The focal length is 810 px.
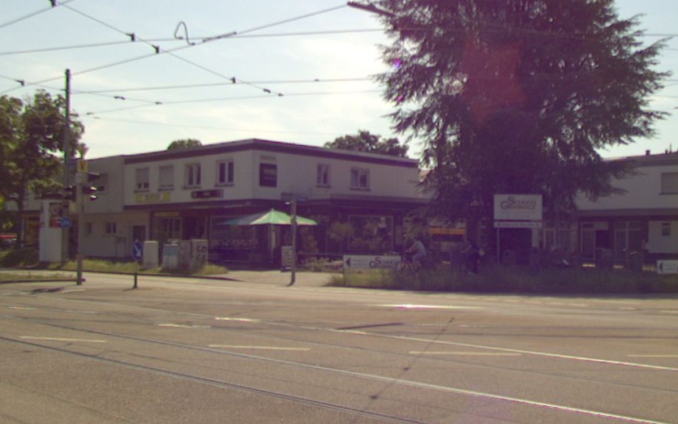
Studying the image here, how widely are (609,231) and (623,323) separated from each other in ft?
135

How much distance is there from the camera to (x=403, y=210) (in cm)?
4673

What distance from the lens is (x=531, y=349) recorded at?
11541 millimetres

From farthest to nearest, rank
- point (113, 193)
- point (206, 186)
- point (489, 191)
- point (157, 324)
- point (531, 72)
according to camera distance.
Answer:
point (113, 193) > point (206, 186) > point (489, 191) > point (531, 72) > point (157, 324)

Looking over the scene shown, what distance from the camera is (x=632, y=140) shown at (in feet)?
126

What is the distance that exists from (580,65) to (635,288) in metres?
15.2

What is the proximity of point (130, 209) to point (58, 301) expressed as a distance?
3357 cm

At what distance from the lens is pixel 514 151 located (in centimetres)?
4116

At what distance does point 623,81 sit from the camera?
129ft

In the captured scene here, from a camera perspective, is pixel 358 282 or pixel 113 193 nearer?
pixel 358 282

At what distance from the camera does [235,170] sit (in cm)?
4641

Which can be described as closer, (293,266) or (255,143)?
(293,266)

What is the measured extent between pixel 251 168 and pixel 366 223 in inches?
369

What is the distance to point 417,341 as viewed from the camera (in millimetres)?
12751

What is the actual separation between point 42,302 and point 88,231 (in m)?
43.2

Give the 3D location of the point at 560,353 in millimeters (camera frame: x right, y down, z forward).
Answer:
(3137, 1933, 11232)

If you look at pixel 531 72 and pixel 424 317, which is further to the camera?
pixel 531 72

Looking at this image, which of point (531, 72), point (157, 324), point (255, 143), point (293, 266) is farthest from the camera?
point (255, 143)

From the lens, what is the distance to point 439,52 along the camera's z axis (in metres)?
35.9

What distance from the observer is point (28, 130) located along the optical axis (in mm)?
50797

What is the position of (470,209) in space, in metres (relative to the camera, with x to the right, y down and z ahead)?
(7.07, -0.12, 42.84)

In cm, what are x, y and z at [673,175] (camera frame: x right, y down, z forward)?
(2112, -223, 4967)

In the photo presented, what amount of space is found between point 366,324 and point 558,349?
4.77 metres
